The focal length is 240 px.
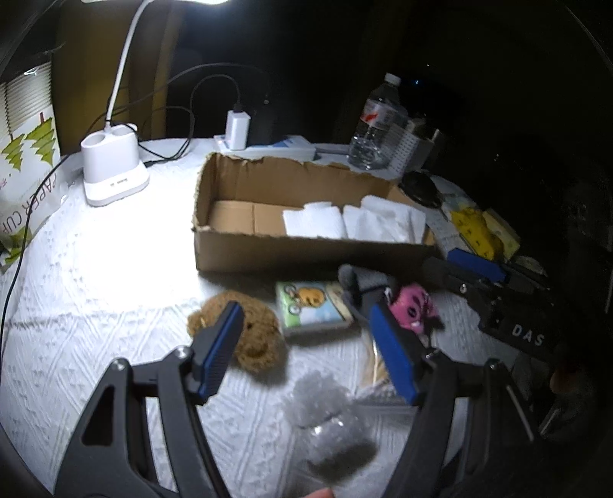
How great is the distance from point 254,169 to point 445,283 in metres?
0.235

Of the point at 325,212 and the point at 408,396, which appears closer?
the point at 408,396

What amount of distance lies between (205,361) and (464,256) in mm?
214

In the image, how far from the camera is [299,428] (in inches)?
5.43

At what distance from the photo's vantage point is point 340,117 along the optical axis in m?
0.927

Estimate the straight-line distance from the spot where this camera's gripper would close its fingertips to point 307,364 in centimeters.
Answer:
8.6

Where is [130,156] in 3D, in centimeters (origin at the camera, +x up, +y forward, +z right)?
(13.2, 25.3, -25.3)

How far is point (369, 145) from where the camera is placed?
45.2cm

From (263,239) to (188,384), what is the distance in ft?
0.423

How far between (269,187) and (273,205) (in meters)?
0.027

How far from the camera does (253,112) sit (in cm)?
33.0

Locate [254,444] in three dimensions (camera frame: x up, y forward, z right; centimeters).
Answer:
(-14.3, 12.2, -3.7)

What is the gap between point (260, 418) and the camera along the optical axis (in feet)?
0.462

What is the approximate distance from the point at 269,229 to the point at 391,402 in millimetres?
227

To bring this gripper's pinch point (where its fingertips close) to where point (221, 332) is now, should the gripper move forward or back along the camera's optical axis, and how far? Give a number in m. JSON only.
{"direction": "back", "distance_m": 0.042}

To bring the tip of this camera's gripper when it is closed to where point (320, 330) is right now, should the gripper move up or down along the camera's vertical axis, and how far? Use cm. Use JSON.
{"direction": "down", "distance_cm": 4.4}

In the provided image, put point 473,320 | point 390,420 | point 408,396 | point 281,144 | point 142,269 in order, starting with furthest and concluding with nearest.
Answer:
point 281,144 → point 473,320 → point 142,269 → point 390,420 → point 408,396

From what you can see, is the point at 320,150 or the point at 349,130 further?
the point at 349,130

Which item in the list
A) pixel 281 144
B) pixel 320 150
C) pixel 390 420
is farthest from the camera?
pixel 320 150

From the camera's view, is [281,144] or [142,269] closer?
[142,269]

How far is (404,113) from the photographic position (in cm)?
45.8

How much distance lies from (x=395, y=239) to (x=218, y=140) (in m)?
0.331

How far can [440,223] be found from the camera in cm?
43.3

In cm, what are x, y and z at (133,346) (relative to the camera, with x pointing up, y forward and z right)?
(-8.2, 14.1, -14.0)

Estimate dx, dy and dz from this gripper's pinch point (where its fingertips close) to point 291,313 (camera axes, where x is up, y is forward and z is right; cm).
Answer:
(-2.0, 5.7, -1.1)

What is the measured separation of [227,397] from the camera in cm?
14.6

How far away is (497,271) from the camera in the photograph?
0.497 feet
